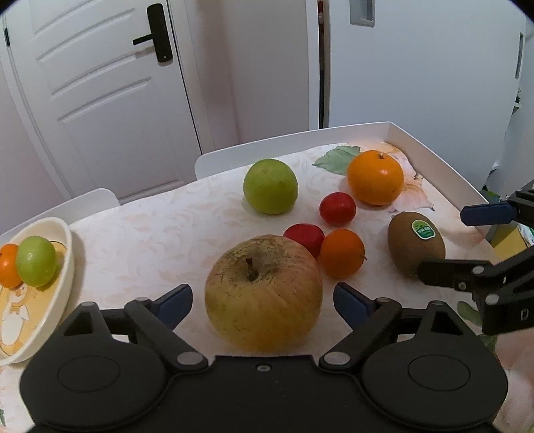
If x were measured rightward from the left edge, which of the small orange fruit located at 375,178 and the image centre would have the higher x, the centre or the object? the object
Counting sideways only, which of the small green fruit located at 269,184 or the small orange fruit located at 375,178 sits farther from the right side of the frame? the small green fruit
